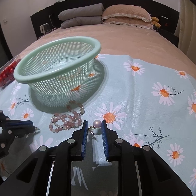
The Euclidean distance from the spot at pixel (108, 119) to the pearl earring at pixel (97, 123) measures 33 mm.
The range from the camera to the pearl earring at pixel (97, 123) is 125 mm.
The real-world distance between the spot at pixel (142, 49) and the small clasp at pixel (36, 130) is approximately 430 mm.
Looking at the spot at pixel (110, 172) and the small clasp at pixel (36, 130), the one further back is the small clasp at pixel (36, 130).
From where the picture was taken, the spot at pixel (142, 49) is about 310 mm away.
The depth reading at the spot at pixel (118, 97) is 174 mm.
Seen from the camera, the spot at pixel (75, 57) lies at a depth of 269 mm.
